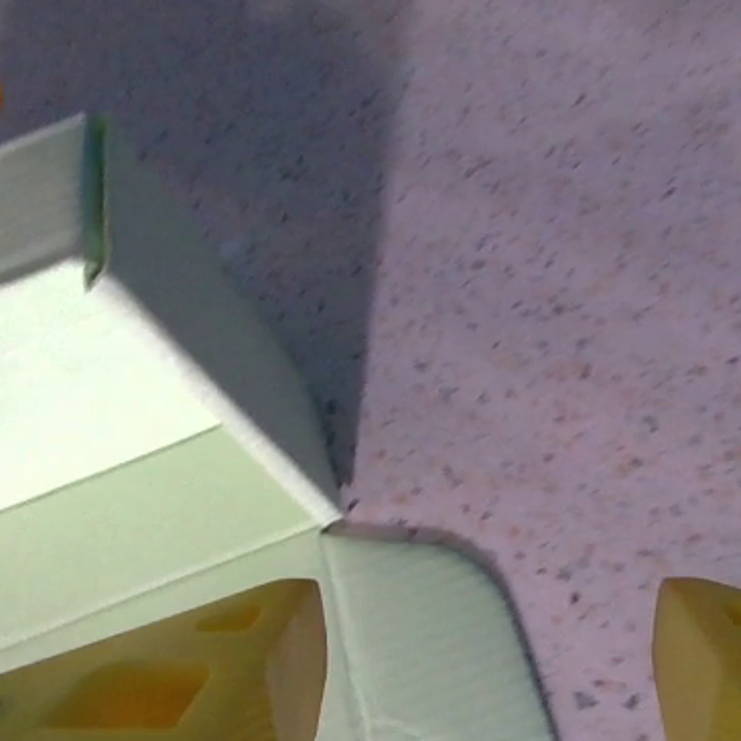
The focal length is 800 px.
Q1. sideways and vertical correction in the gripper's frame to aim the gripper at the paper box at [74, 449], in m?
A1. Left: 0.107m, down: 0.048m.

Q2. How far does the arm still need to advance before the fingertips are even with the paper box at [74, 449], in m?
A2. Around 0.102m.

